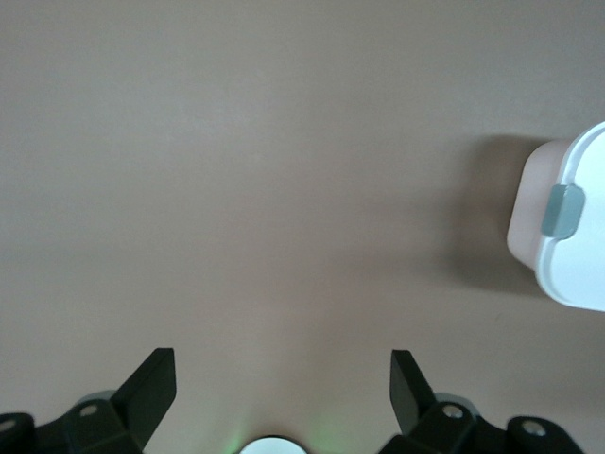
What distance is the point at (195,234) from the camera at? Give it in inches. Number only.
24.0
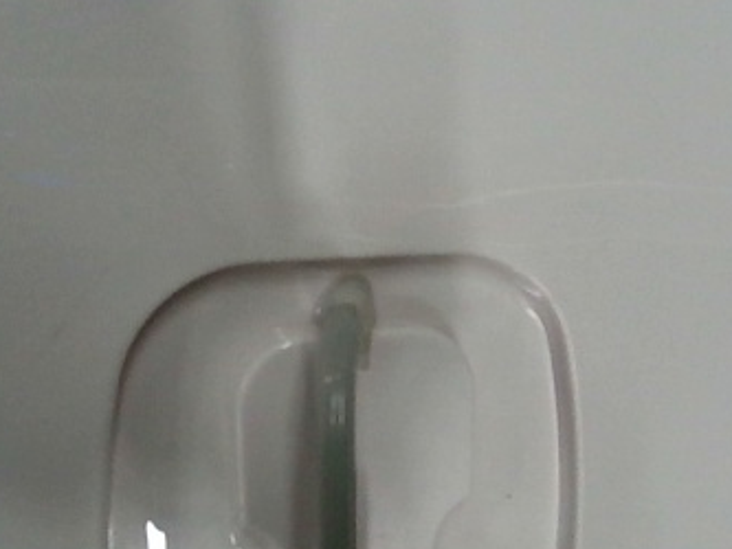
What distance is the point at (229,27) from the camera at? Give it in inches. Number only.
6.8
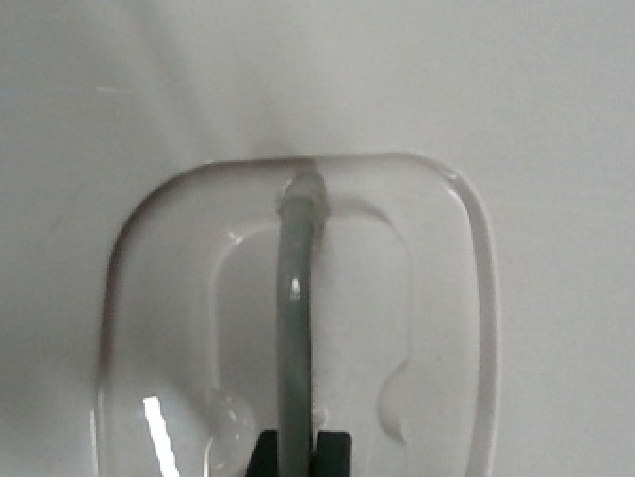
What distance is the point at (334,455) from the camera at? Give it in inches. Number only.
5.9
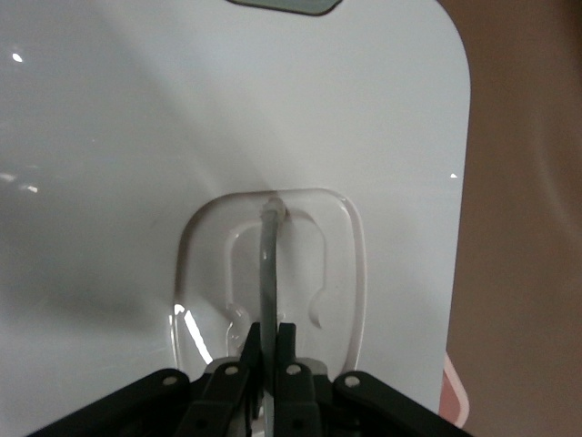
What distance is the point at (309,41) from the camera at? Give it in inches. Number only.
7.5
